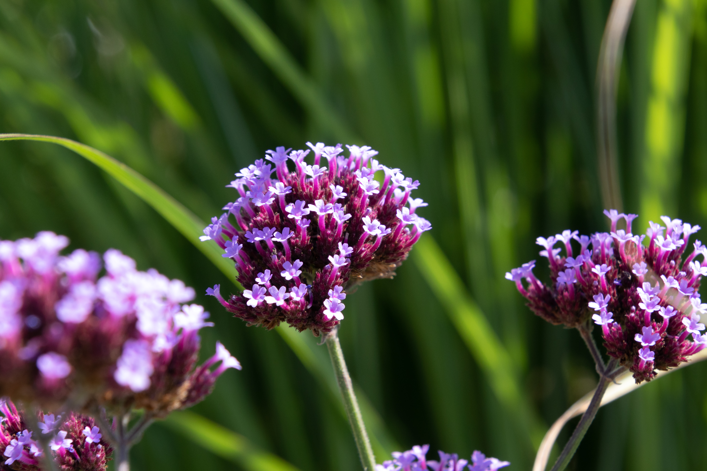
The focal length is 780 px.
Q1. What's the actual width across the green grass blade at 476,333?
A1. 0.9 cm, roughly.

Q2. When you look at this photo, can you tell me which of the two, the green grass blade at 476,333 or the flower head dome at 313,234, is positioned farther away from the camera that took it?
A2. The green grass blade lies farther out.

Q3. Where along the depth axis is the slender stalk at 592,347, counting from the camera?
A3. About 15.9 cm.

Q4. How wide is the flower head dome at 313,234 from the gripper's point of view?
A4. Around 4.5 cm across.

